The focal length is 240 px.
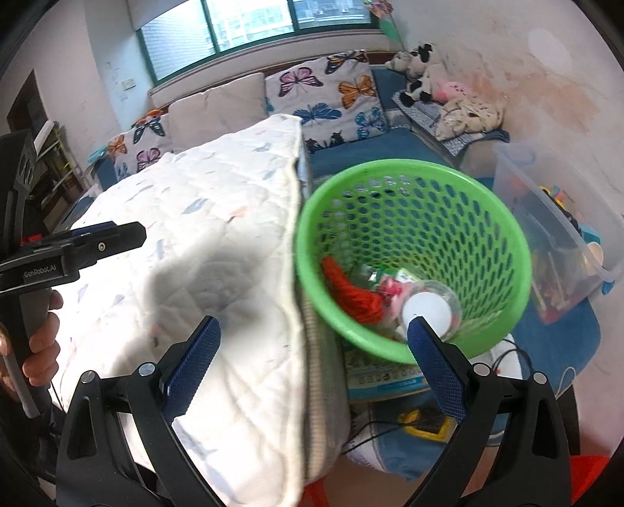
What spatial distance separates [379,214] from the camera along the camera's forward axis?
363mm

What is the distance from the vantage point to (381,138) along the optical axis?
1.075 meters

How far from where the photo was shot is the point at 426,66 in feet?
2.614

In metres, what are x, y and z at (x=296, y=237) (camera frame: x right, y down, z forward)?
(-0.019, -0.015, 0.256)

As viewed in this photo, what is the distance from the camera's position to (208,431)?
0.441 ft

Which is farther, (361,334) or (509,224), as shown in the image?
(509,224)

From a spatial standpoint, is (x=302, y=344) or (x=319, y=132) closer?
(x=302, y=344)

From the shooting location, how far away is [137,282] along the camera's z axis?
0.257 meters

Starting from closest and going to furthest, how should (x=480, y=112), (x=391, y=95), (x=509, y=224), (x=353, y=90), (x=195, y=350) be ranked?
(x=195, y=350), (x=509, y=224), (x=480, y=112), (x=353, y=90), (x=391, y=95)

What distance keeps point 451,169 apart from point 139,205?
583 mm

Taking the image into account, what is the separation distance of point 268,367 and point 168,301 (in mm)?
144

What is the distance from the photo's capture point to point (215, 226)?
0.297 m

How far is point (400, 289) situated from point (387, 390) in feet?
0.566

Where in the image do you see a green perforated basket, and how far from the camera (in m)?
(428, 218), 0.349 m

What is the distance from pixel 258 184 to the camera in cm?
34.4

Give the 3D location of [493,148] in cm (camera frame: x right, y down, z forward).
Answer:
(43.5, -25.0, 42.0)

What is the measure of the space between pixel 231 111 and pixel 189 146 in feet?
0.979

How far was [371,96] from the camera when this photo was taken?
3.303 ft

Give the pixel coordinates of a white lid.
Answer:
(426, 310)
